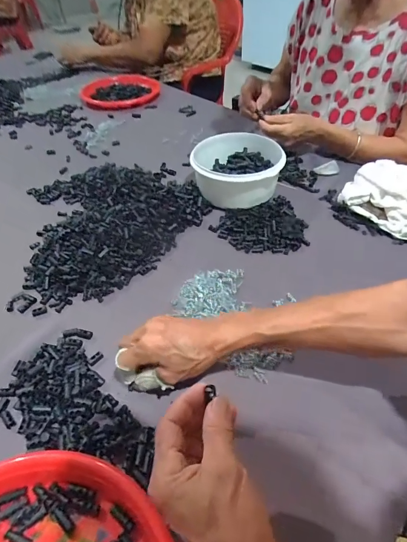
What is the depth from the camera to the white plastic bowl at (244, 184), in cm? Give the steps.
Edge pixels: (189, 164), (285, 164)
True size across the view ≈ 17.3 cm
Size in pixels = 285 - 189 = 96 px
Focal length ≈ 340 px
Distance = focal length × true size / size in pixels = 340 × 17.3 / 96 = 61.3 cm
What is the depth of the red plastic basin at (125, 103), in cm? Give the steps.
Edge pixels: (79, 96), (160, 87)
True size across the view ≈ 23.2 cm
Size in pixels = √((160 - 79)² + (96 - 87)²) = 81 px
Distance = focal length × true size / size in pixels = 340 × 23.2 / 81 = 97.4 cm
